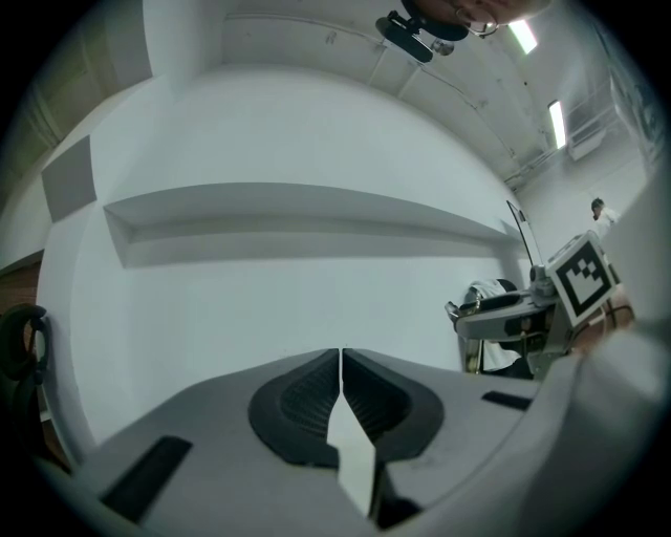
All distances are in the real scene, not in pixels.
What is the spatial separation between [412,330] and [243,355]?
1.922 ft

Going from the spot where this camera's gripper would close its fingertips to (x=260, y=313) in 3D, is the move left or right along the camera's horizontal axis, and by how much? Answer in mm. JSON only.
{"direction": "left", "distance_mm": 225}

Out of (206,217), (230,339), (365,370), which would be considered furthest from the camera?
(206,217)

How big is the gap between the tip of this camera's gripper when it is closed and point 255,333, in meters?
0.390

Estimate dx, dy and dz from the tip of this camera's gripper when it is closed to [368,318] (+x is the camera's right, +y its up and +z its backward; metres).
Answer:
(0.098, -0.118, -0.406)

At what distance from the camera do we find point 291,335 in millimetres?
425

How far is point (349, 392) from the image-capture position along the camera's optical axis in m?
0.094

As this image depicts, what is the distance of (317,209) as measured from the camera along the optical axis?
506 mm

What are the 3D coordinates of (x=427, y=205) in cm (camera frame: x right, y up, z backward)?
(34.9, 24.4, -54.2)

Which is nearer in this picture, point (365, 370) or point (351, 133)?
point (365, 370)

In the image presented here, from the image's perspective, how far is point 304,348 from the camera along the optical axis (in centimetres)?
42.5

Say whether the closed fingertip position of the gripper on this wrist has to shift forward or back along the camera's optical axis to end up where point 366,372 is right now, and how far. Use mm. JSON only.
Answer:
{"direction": "back", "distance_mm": 32}

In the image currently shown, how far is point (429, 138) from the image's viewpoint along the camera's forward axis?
0.821 m

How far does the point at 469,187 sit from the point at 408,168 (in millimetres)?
635

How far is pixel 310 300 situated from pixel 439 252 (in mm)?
703

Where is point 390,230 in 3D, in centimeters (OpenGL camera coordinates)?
(23.3, 16.5, -66.1)

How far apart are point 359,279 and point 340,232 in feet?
0.608

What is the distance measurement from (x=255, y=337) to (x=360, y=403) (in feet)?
1.329

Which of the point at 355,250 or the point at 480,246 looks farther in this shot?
the point at 480,246

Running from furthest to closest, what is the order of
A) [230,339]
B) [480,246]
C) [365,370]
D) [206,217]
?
1. [480,246]
2. [206,217]
3. [230,339]
4. [365,370]

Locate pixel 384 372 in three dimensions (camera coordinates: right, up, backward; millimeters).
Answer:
(24, -54, -70)

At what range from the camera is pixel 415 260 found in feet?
2.183

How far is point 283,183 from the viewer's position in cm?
36.5

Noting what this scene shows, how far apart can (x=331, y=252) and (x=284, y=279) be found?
0.182m

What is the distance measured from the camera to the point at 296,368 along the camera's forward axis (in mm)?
75

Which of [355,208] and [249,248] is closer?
[249,248]

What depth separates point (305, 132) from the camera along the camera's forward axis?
0.445 meters
